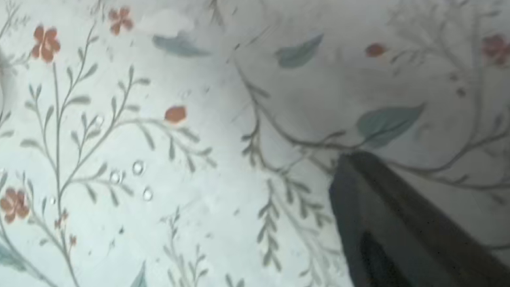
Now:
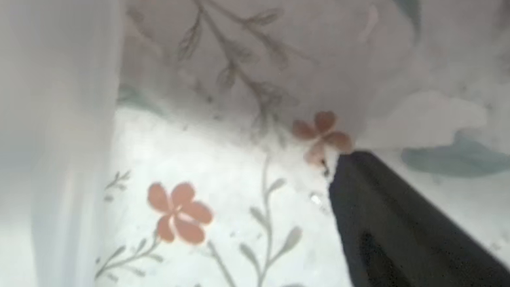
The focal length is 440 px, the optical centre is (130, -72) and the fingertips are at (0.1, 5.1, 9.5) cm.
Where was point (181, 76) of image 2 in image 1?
out of view
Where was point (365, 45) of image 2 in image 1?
out of view
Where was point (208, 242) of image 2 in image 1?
[53, 62]
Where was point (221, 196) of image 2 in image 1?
[67, 39]
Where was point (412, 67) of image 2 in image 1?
out of view
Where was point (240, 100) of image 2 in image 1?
out of view
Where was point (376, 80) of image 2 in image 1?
out of view
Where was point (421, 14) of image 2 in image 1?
out of view
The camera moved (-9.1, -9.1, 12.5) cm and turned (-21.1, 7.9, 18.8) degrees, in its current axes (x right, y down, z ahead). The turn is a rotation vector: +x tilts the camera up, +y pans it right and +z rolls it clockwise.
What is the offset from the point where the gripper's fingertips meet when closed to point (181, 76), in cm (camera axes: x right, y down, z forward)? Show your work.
In image 1: out of view, so can't triangulate
Estimated depth: about 12.7 cm
Right of the camera: about 1.5 cm
Down from the camera: about 4.0 cm
Offset = (right, down, depth) - fingertips = (1.5, 4.0, 12.7) - (0.1, 5.1, 9.5) = (1.4, -1.1, 3.2) cm
Would the fingertips close on that exact spot? no
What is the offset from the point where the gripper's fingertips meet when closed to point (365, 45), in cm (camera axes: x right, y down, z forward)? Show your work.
In image 1: out of view, so can't triangulate
Estimated depth: about 11.7 cm
Right of the camera: about 6.3 cm
Down from the camera: about 2.9 cm
Offset = (right, down, depth) - fingertips = (6.3, 2.9, 11.7) - (0.1, 5.1, 9.5) = (6.2, -2.2, 2.2) cm
Would the fingertips close on that exact spot? no
